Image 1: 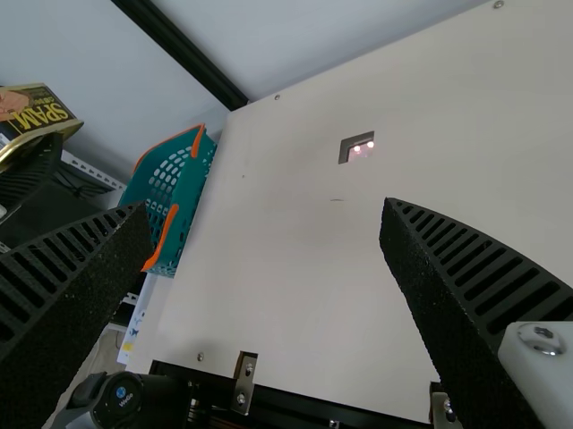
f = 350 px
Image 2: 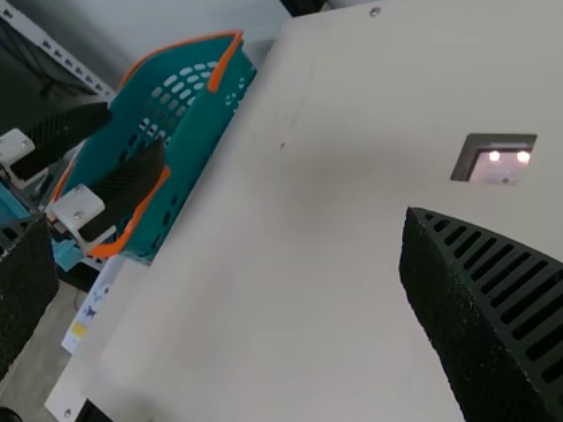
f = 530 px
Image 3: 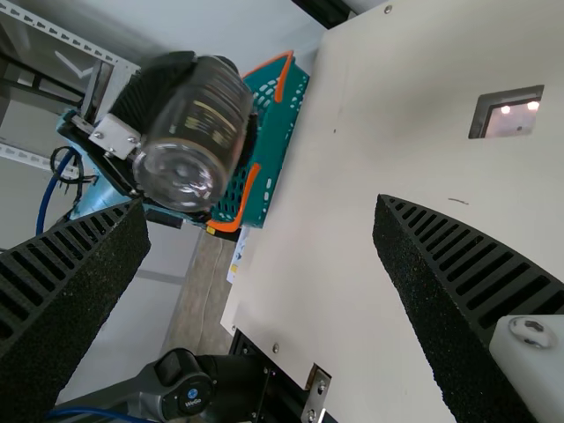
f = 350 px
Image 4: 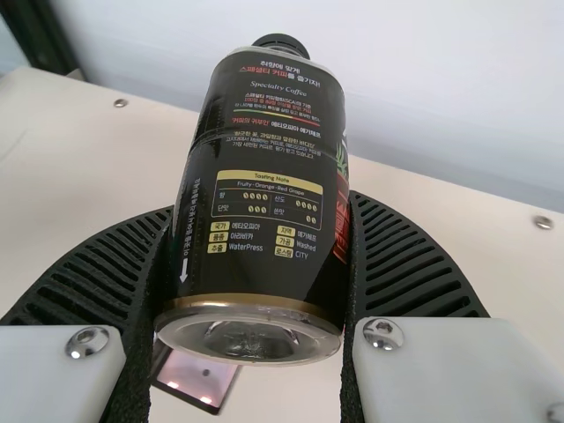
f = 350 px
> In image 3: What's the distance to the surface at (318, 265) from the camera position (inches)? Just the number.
20.1
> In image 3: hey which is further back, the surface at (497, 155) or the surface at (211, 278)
surface at (211, 278)
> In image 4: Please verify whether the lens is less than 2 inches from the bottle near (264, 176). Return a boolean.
False
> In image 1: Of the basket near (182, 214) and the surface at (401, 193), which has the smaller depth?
surface at (401, 193)
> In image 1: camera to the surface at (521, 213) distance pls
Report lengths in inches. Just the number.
15.1
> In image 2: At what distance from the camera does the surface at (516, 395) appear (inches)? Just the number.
2.9
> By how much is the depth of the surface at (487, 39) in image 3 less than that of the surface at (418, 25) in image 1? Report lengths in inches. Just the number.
10.1
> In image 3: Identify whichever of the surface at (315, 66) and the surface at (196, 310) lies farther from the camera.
surface at (196, 310)
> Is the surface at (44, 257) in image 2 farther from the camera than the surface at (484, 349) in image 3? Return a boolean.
True
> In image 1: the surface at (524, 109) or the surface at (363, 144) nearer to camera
surface at (524, 109)
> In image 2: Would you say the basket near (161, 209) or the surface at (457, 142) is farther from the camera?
basket near (161, 209)
